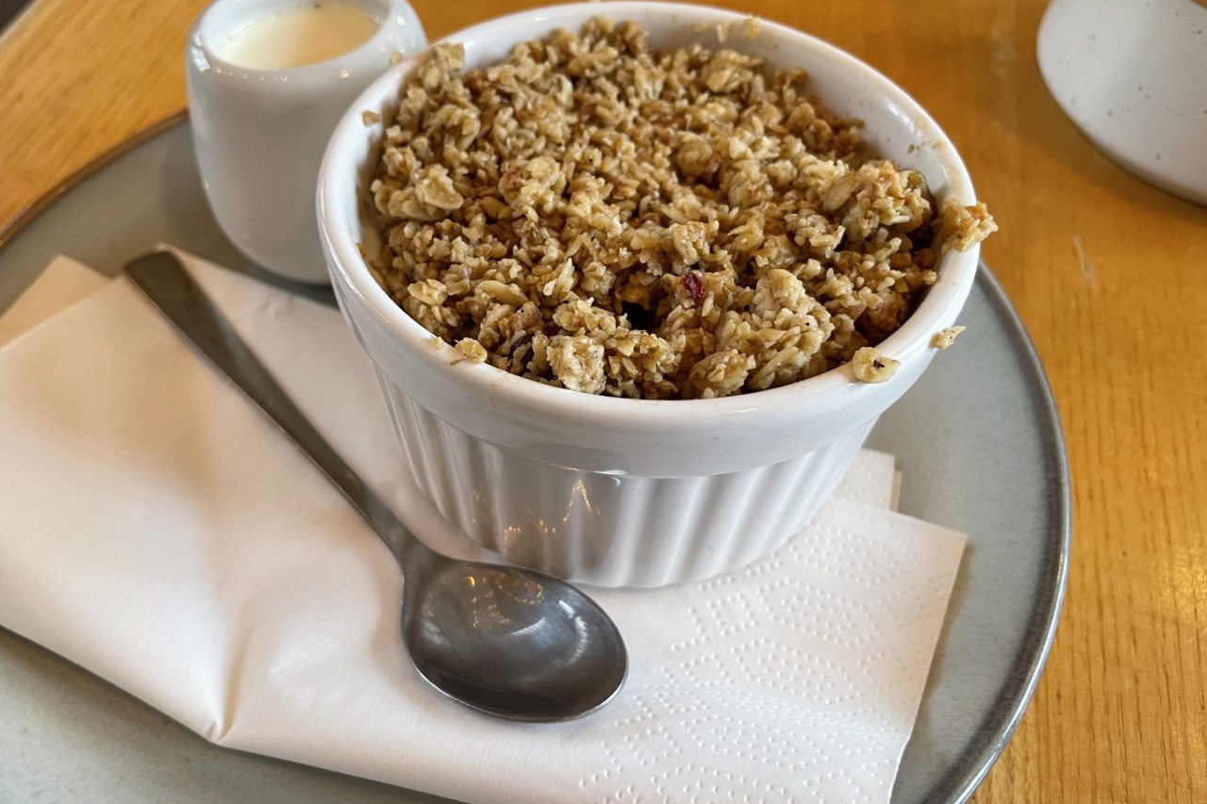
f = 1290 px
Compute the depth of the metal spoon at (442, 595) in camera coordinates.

approximately 8.9 inches

